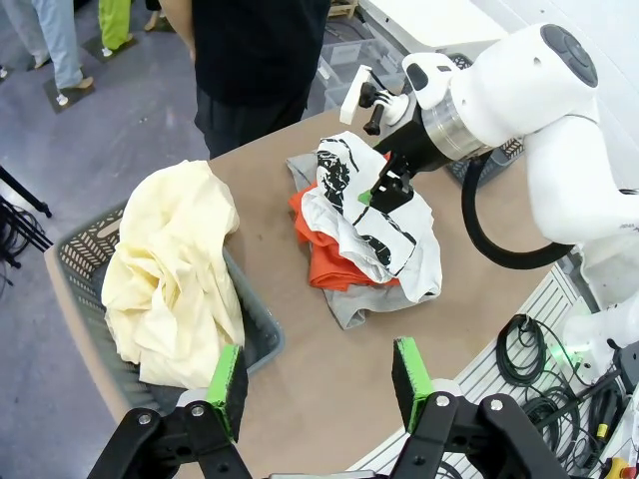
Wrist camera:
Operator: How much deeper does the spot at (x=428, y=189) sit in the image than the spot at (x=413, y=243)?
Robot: Just about 184 millimetres.
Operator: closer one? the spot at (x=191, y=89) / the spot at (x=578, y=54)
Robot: The nearer one is the spot at (x=578, y=54).
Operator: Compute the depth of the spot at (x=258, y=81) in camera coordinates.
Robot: Close to 803 millimetres.
